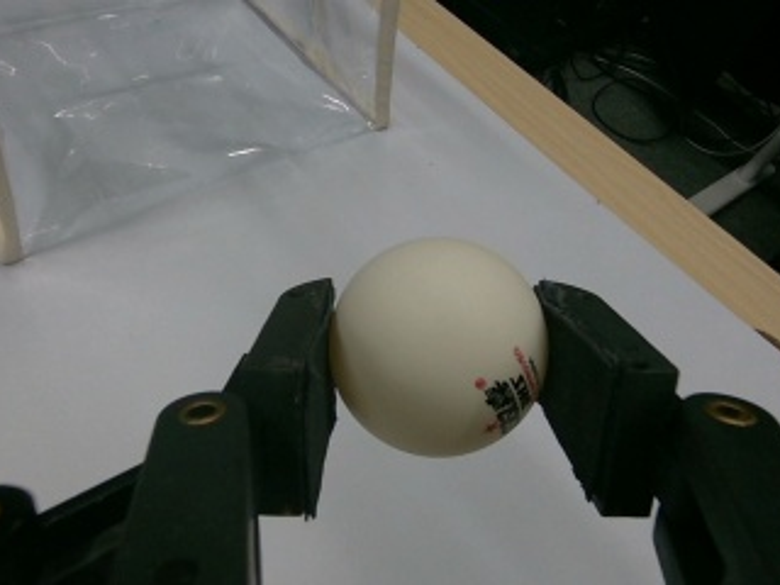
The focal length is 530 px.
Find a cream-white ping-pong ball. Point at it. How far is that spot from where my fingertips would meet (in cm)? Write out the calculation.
Where the fingertips would meet: at (433, 322), depth ≈ 11.2 cm
Cream-white ping-pong ball: at (437, 337), depth ≈ 7.8 cm
Ahead = object depth - fingertip depth = 7.8 - 11.2 = -3.4 cm
Right of the fingertips ≈ -0.2 cm
Down from the fingertips ≈ 0.0 cm
Total distance = sqrt(ahead^2 + right^2 + down^2) = sqrt((-3.4)^2 + (-0.2)^2 + 0.0^2) = 3.4 cm
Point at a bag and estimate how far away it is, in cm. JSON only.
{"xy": [88, 106], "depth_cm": 33.5}
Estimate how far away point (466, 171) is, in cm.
35.9
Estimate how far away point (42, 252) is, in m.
0.271
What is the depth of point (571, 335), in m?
0.081
